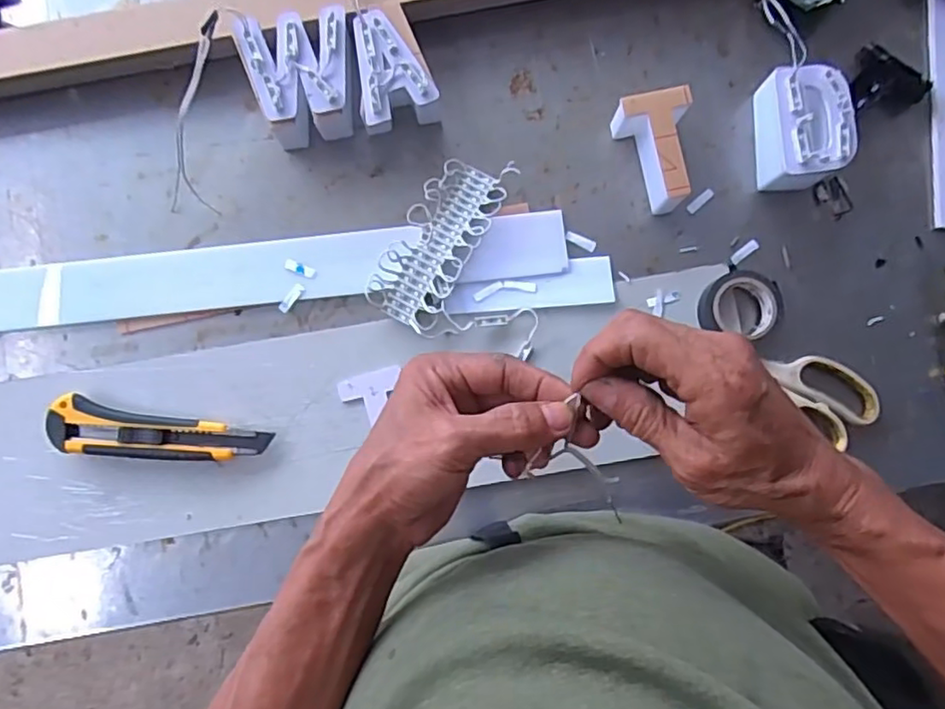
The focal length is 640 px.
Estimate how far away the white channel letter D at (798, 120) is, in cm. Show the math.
Endpoints: (802, 65), (802, 190)
True span ≈ 9.7 cm
Span in the image = 190 − 65 = 125 px
Distance from the camera = focal length × true span / span in the image = 640 × 9.7 / 125 = 49.7 cm
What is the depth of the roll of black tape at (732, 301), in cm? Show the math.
Endpoints: (697, 305), (782, 305)
True span ≈ 6.7 cm
Span in the image = 782 − 697 = 85 px
Distance from the camera = focal length × true span / span in the image = 640 × 6.7 / 85 = 50.4 cm
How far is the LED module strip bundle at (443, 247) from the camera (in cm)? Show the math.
Endpoints: (450, 158), (450, 333)
True span ≈ 13.6 cm
Span in the image = 333 − 158 = 175 px
Distance from the camera = focal length × true span / span in the image = 640 × 13.6 / 175 = 49.7 cm
